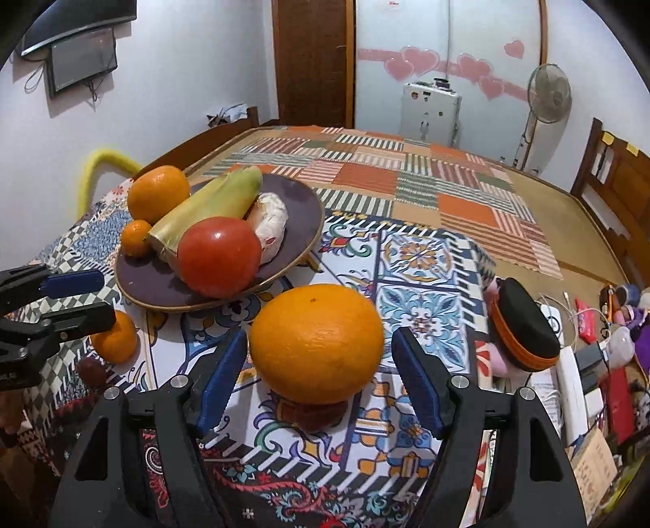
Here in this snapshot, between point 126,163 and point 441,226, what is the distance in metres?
1.51

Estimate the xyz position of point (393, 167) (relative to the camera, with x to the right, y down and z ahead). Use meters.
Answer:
(0.254, -0.341, 0.769)

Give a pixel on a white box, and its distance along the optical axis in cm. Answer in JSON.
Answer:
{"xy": [430, 111], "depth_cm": 122.0}

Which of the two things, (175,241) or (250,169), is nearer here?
(175,241)

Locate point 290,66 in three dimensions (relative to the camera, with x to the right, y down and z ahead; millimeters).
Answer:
(-280, -2114, 1983)

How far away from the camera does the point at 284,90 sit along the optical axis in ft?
7.22

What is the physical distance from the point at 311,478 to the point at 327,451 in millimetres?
17

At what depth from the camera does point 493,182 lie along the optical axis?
0.75 metres

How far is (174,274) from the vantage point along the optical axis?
6.95 inches

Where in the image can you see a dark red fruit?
[91,372]

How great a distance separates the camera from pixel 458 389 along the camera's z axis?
0.07 meters

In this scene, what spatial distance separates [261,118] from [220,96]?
75.5 centimetres

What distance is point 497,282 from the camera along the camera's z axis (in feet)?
1.12

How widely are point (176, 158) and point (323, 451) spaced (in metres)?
0.99

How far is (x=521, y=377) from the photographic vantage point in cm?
26.0

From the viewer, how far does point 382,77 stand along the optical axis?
56.79 inches

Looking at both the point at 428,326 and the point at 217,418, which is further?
the point at 428,326

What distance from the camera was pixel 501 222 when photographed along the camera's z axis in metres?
0.56

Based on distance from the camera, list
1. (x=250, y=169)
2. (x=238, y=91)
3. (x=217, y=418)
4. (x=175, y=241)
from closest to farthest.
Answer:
(x=217, y=418) → (x=175, y=241) → (x=250, y=169) → (x=238, y=91)

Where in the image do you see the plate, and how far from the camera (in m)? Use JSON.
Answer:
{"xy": [150, 291], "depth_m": 0.157}

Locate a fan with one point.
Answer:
[548, 96]
